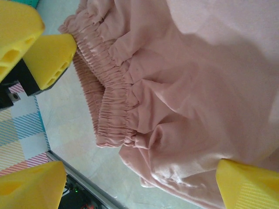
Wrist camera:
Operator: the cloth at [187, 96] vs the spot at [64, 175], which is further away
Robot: The more distant is the cloth at [187, 96].
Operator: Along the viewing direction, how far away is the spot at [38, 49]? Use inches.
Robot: It's about 6.7 in away.
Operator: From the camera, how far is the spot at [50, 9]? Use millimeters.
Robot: I'd estimate 339 mm.
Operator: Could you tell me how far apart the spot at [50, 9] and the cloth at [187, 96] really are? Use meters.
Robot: Straight line: 0.353 m.
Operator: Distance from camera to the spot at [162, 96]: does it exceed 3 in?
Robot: Yes.
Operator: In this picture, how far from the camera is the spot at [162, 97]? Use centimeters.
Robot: Somewhere near 13.6 cm.
